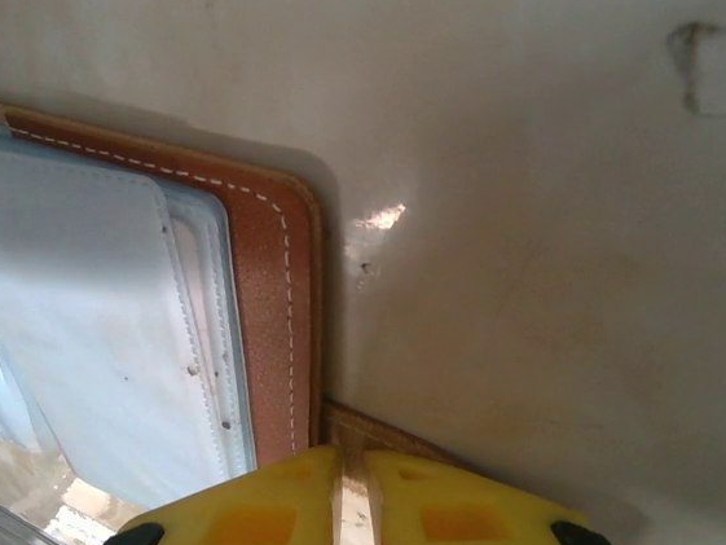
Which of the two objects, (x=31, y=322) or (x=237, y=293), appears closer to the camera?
(x=237, y=293)

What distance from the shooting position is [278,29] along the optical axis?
57 millimetres

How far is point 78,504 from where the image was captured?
0.192m

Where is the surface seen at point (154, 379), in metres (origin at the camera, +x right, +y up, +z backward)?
(-0.039, -0.020, -0.094)

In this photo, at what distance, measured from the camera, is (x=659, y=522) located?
7.0 centimetres

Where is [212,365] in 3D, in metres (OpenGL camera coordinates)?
(-0.025, -0.016, -0.085)

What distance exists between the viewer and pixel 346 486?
0.099 m

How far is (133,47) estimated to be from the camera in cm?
6.8

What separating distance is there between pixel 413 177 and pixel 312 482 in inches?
1.81

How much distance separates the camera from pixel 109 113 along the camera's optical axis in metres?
0.076

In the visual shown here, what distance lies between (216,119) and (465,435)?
0.192ft

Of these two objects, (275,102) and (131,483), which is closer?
(275,102)

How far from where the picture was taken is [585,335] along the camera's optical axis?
0.198 feet

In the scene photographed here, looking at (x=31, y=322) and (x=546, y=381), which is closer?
(x=546, y=381)

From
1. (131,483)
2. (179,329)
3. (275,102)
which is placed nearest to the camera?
(275,102)

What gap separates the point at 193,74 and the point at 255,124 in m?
0.011

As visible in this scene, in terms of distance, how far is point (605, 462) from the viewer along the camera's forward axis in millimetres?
69

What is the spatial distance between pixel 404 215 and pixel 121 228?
0.044 m

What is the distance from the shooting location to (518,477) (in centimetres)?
7.8

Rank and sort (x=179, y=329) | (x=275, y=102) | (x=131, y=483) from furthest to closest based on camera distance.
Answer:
(x=131, y=483)
(x=179, y=329)
(x=275, y=102)

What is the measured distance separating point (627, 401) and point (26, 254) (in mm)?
98

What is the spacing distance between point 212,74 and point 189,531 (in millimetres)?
57

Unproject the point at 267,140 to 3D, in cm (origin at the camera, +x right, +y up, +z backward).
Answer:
(-1.2, 1.7, -6.6)
